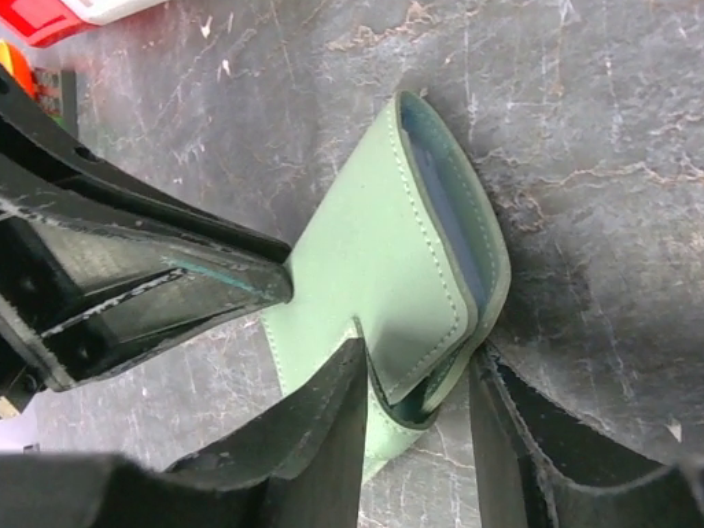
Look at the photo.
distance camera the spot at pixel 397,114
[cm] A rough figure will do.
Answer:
Roughly 15 cm.
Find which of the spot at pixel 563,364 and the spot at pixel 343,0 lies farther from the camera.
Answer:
The spot at pixel 343,0.
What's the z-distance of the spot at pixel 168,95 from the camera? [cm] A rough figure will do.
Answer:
Roughly 31 cm.
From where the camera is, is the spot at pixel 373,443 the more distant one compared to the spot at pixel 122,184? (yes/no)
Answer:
No.
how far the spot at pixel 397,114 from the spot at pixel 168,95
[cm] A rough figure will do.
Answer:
Roughly 19 cm.
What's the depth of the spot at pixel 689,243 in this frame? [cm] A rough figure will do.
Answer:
Roughly 11 cm.
